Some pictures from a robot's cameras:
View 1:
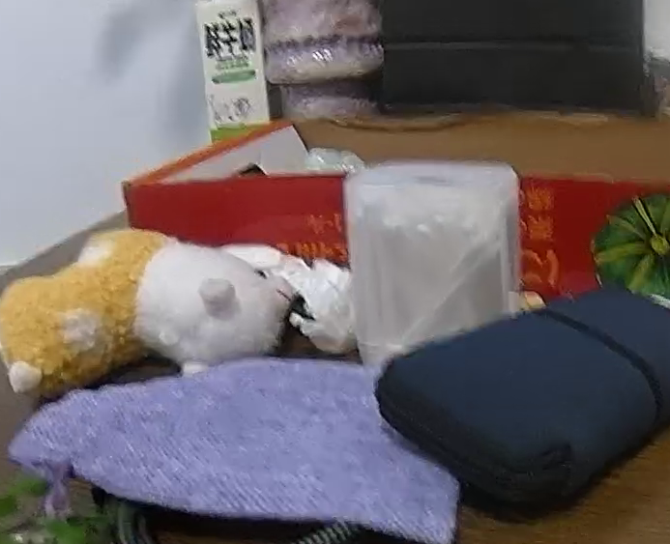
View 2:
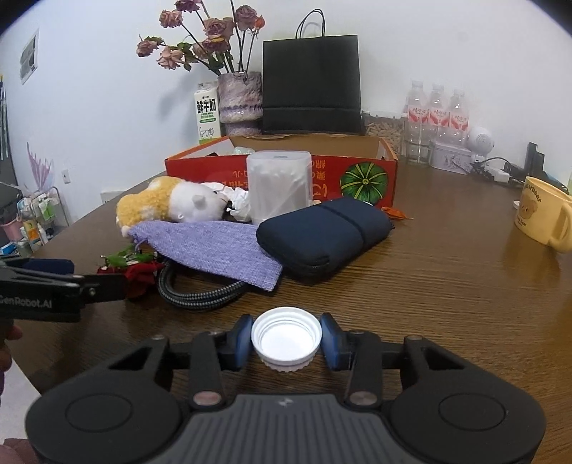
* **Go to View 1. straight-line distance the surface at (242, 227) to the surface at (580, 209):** 6.8 inches
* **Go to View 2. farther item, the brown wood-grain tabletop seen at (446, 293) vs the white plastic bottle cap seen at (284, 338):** The brown wood-grain tabletop
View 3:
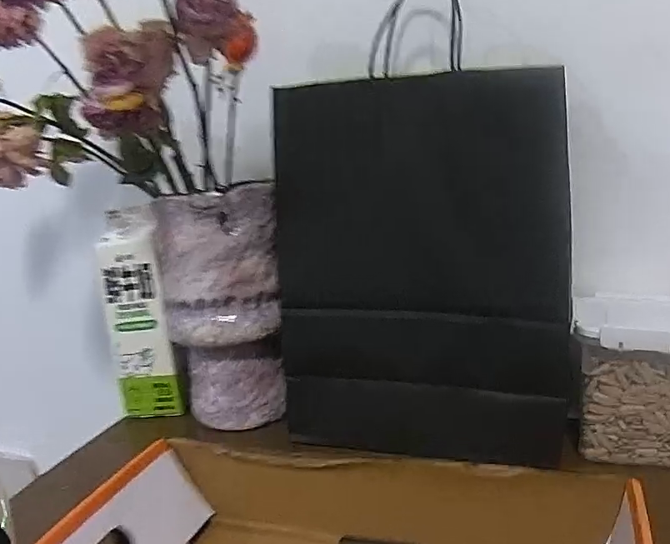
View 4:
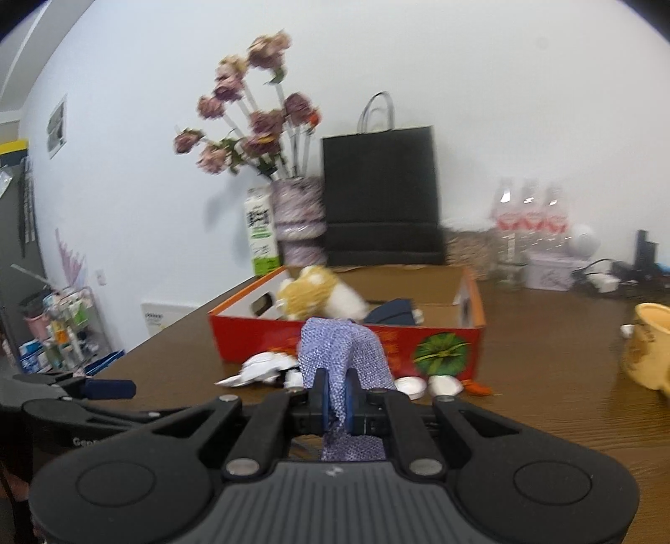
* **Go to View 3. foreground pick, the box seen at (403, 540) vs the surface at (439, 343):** The box seen at (403, 540)
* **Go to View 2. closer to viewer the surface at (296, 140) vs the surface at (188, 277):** The surface at (188, 277)
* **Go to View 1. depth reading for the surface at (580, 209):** 12.3 inches
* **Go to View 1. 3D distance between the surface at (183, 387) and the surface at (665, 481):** 6.5 inches
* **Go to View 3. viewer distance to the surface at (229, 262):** 22.3 inches
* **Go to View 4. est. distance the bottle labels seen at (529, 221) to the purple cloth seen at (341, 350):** 24.8 inches
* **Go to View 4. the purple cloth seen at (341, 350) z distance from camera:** 6.1 inches
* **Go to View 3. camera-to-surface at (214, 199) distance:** 21.7 inches
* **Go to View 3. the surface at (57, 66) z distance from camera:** 29.4 inches
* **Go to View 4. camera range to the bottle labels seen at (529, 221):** 22.6 inches
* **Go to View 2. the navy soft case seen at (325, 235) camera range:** 8.3 inches
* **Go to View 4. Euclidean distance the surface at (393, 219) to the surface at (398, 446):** 24.1 inches
